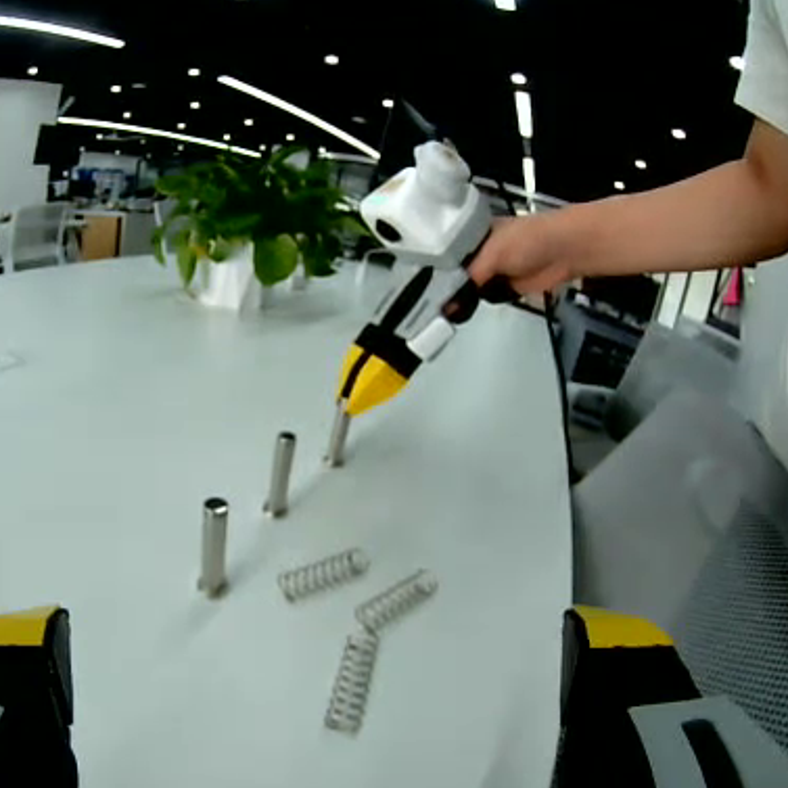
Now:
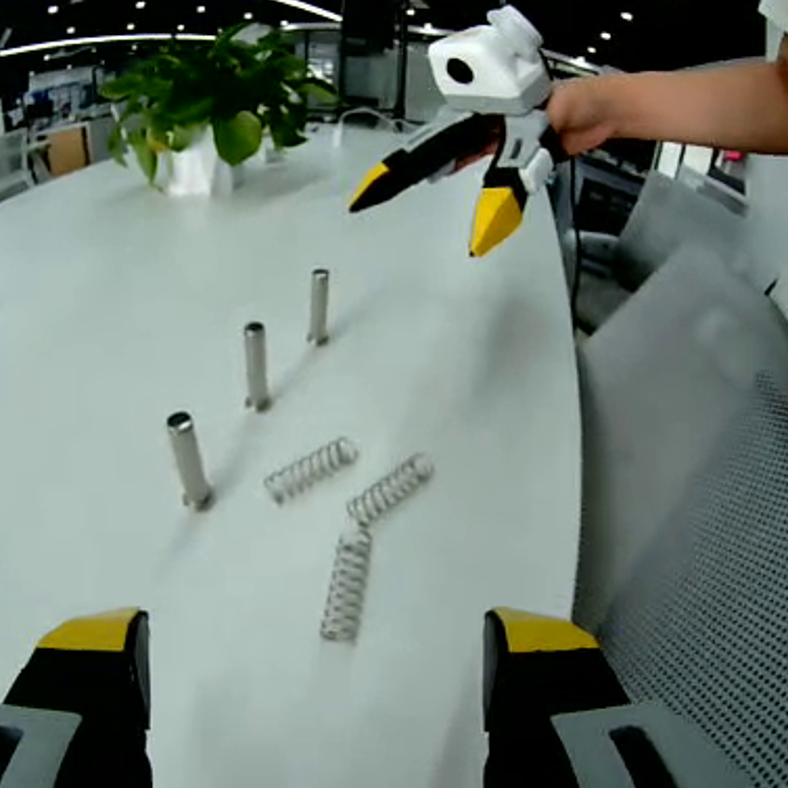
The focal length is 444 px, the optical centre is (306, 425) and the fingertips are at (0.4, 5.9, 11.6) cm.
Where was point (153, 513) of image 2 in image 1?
[166, 590]
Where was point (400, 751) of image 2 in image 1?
out of view
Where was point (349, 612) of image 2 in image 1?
[353, 703]
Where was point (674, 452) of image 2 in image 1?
[658, 591]
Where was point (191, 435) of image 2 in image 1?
[223, 521]
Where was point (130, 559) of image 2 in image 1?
[140, 626]
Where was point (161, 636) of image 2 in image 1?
[168, 702]
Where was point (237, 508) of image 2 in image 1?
[249, 600]
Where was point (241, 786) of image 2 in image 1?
out of view
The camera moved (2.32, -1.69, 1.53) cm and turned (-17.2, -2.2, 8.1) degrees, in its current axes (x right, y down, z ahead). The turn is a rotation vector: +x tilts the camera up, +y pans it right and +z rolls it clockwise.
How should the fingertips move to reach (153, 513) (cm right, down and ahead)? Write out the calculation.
Same point in image 1: (166, 590)
Lens distortion: significant, but it mostly cancels in the depth
With the camera's turn undone = (166, 590) rotated by (17.2, 2.2, -8.1) degrees = (207, 464)
Shift in x = 207 - 153 = 54 px
Pixels from centre = 207 - 306 = -99 px
Depth = (focal length × move right - pixels from centre × move ahead) / shift = (444 × 2.32 - (-99) × 1.53) / 54 = (1030.08 - (-151.47)) / 54 = 1181.55 / 54 = 21.9 cm
Right of the camera ≈ -8.0 cm
Down from the camera ≈ 4.6 cm
From the fingertips = (right, down, depth) - fingertips = (-8.0, 4.6, 21.9) - (0.4, 5.9, 11.6) = (-8.4, -1.3, 10.3) cm
Between the fingers? no
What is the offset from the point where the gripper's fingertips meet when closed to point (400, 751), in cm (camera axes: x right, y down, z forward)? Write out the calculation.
Same point in image 1: out of view, so can't triangulate
Depth ≈ 13.9 cm
Right of the camera ≈ 3.7 cm
Down from the camera ≈ 13.0 cm
From the fingertips = (right, down, depth) - fingertips = (3.7, 13.0, 13.9) - (0.4, 5.9, 11.6) = (3.3, 7.1, 2.3) cm
Between the fingers? no
